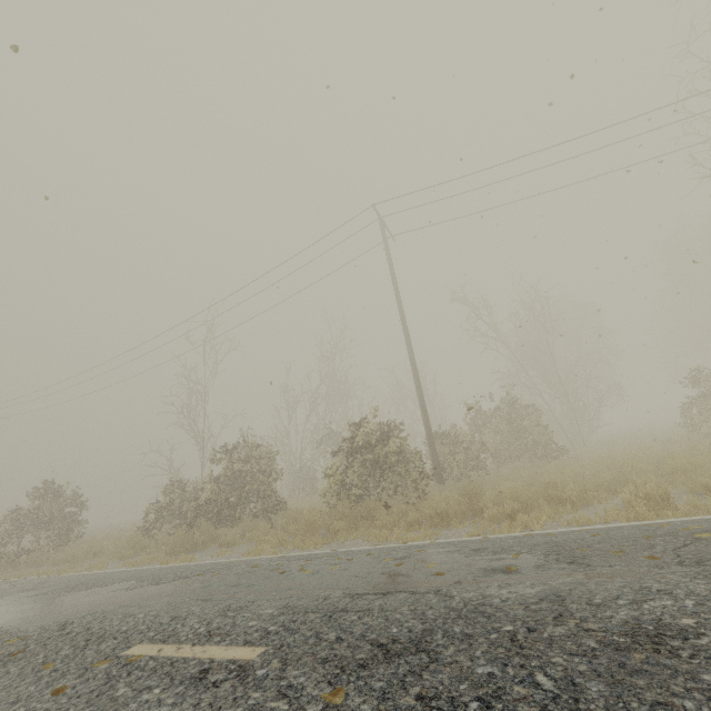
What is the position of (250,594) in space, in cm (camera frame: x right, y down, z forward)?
(-126, 287, 426)

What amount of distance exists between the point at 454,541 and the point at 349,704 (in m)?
3.91

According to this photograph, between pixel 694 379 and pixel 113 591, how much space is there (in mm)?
18539

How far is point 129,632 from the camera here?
145 inches

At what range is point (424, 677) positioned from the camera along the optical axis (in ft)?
6.72

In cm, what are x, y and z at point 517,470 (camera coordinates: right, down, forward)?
(561, 399, 1234)

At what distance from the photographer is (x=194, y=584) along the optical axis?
5320 millimetres

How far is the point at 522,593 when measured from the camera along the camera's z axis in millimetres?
2928

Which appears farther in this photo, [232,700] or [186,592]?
[186,592]

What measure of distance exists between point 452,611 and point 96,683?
2.79 meters

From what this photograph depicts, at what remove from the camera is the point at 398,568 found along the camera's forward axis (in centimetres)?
434

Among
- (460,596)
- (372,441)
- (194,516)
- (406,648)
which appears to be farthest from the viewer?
(194,516)

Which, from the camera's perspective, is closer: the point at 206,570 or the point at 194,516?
the point at 206,570

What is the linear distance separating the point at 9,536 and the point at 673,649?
20587 millimetres

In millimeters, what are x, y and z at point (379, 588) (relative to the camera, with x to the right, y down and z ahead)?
(247, 2412, 3684)

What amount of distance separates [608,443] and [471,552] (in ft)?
50.5

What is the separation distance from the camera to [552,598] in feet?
9.02

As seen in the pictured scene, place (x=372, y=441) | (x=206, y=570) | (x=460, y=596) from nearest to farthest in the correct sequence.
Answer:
(x=460, y=596) → (x=206, y=570) → (x=372, y=441)

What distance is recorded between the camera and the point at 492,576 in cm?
346

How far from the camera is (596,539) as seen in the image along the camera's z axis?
164 inches

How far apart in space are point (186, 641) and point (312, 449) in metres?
17.5

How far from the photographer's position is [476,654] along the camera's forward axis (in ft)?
7.12

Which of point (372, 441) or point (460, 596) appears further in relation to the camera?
point (372, 441)
